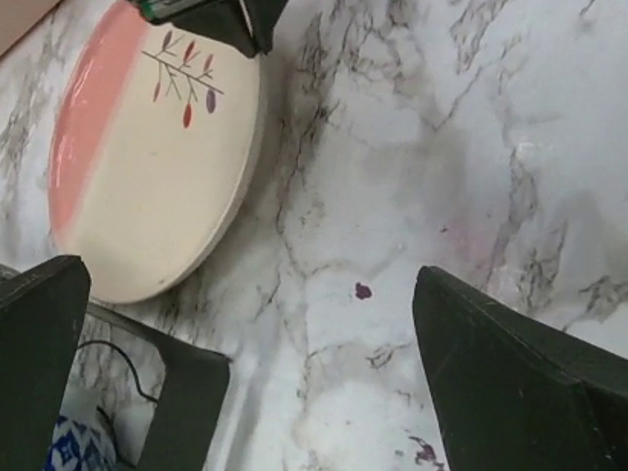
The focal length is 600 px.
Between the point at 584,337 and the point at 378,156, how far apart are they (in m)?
0.128

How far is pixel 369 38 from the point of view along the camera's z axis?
13.22 inches

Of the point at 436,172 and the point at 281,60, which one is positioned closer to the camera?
the point at 436,172

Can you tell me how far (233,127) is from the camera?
0.995ft

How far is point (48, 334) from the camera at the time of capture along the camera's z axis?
138mm

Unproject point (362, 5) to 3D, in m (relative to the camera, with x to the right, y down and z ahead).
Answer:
(0.028, -0.133, 0.343)

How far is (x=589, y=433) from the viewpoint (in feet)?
0.249

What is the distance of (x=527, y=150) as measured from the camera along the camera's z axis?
0.284 metres

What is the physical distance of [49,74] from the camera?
465mm

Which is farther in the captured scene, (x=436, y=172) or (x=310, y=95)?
(x=310, y=95)

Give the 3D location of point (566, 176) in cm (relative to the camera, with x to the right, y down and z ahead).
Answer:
(11.1, -2.6, 27.4)

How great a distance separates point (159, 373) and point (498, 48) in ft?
0.828

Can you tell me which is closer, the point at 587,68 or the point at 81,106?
the point at 587,68

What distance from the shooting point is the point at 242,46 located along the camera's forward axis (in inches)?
10.76

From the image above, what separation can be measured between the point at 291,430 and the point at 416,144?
0.514 ft

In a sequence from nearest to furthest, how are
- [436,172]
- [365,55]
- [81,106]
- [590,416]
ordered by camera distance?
[590,416], [436,172], [365,55], [81,106]

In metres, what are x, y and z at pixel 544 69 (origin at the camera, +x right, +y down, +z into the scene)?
(0.108, -0.079, 0.289)

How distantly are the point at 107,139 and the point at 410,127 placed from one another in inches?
7.77

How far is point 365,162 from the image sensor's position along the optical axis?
1.046 ft

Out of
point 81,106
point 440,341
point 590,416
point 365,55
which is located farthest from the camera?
point 81,106

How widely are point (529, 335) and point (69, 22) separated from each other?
47.8 centimetres

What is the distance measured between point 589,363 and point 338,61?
0.278 metres

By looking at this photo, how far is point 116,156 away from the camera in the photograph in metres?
0.371
